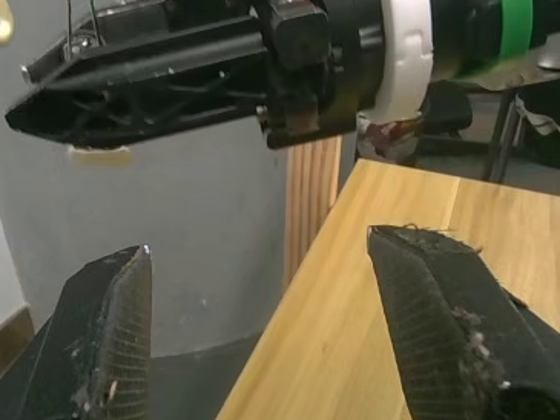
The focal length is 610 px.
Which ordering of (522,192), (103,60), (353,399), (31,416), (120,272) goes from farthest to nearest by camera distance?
(522,192), (353,399), (103,60), (120,272), (31,416)

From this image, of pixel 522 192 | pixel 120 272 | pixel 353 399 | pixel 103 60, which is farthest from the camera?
pixel 522 192

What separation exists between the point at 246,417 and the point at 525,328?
0.324 meters

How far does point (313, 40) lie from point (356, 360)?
302 mm

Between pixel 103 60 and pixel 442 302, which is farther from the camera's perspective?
pixel 103 60

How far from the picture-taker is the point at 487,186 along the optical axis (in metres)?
0.587

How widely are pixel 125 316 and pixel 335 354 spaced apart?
35.4 centimetres

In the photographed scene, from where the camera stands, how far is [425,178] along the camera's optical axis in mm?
599

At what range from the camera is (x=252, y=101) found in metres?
0.163

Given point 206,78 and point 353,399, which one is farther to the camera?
point 353,399

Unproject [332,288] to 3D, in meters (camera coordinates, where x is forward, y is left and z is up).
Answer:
(0.469, -0.039, -0.060)

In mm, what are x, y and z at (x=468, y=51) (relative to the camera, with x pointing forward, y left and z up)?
(175, -53, 45)

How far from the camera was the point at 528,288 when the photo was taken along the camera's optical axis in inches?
18.72

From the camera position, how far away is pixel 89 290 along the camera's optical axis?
79mm

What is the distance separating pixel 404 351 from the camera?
93mm

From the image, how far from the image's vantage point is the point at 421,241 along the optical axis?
9.2cm

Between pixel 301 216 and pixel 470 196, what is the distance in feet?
0.516

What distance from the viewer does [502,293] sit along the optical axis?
77 mm

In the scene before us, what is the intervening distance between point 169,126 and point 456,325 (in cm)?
10.8

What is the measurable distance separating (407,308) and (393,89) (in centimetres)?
9.6

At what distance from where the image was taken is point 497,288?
78 millimetres

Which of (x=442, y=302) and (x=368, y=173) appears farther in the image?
(x=368, y=173)

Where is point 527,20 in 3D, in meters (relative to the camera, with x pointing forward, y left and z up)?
(0.172, -0.068, 0.052)
